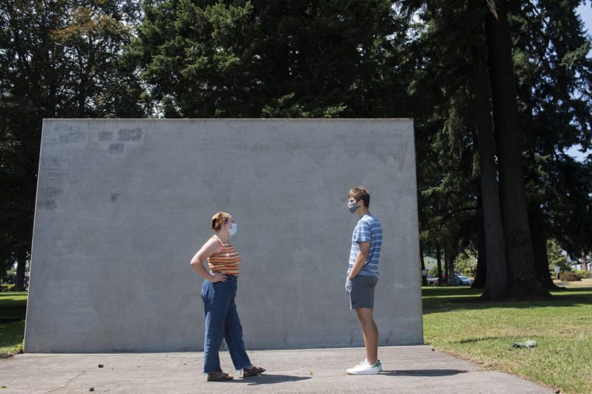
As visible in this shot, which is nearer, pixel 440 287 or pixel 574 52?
pixel 574 52

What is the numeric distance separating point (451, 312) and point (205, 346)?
11102 millimetres

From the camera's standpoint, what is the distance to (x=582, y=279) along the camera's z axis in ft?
237

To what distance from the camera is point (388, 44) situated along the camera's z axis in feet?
67.6

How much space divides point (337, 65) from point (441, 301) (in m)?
9.66

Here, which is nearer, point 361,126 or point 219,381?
point 219,381

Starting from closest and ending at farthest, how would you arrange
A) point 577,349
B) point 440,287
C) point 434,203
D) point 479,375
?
point 479,375 → point 577,349 → point 434,203 → point 440,287

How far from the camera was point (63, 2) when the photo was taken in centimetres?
2259

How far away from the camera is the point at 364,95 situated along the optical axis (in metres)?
20.0

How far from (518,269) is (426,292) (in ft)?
44.7

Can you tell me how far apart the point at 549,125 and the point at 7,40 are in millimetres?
26032

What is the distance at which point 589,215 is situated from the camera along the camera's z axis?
91.7 feet

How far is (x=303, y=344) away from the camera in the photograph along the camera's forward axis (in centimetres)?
821

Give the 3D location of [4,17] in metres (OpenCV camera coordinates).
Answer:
(-11.27, -6.95, 21.31)

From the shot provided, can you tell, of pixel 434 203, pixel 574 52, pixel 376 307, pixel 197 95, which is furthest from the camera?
pixel 434 203

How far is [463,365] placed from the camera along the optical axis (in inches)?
241

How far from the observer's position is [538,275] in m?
28.7

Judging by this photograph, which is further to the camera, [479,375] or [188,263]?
[188,263]

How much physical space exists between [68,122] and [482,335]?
24.7ft

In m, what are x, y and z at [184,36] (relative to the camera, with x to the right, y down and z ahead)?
(-4.22, -6.06, 20.78)

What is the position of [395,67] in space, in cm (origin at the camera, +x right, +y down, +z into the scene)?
(377, -490, 2095)

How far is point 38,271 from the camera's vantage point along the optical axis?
27.2ft

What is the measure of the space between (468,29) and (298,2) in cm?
613
